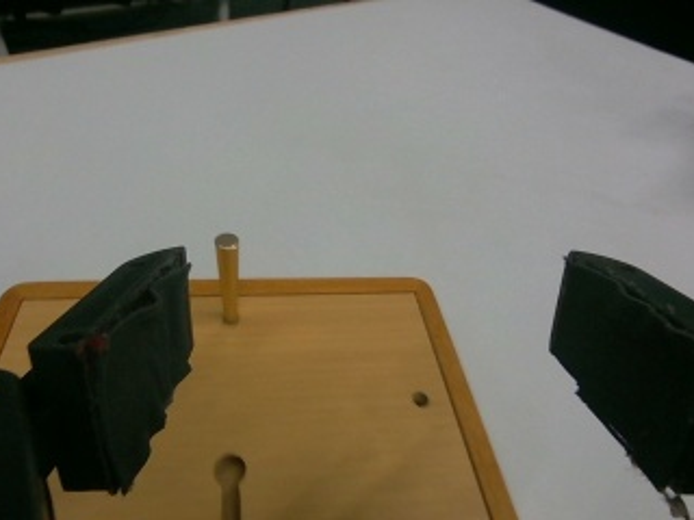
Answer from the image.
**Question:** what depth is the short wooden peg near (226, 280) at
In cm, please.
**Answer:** 16.5 cm

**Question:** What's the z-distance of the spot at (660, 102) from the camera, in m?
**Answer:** 0.455 m

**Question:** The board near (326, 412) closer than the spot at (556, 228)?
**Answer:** yep

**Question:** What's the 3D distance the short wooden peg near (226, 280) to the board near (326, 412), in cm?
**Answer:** 5.7 cm

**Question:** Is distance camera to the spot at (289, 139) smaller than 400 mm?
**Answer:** yep

